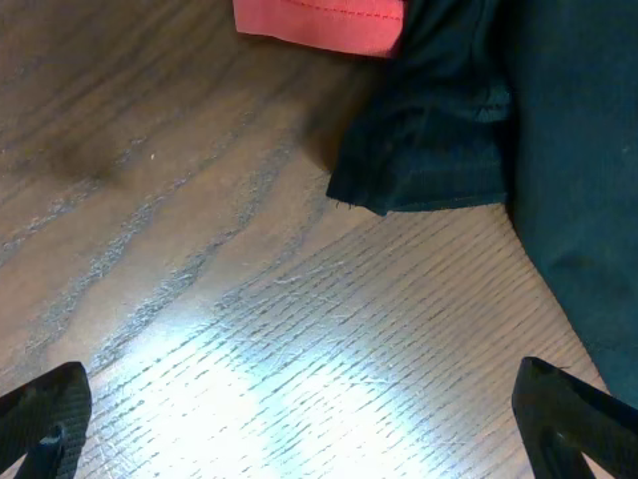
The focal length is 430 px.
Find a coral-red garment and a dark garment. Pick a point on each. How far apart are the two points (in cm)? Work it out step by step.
Coral-red garment: at (344, 25), depth ≈ 14.0 cm
Dark garment: at (613, 61), depth ≈ 14.3 cm
Offset in the image plane ≈ 9.1 cm
Depth offset = 14.3 - 14.0 = 0.3 cm
Straight-line distance = √(offset in the image plane² + depth offset²) = √(9.1² + 0.3²) = 9.1 cm
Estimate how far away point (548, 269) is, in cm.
18.5
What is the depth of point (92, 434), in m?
0.167
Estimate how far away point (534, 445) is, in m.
0.084
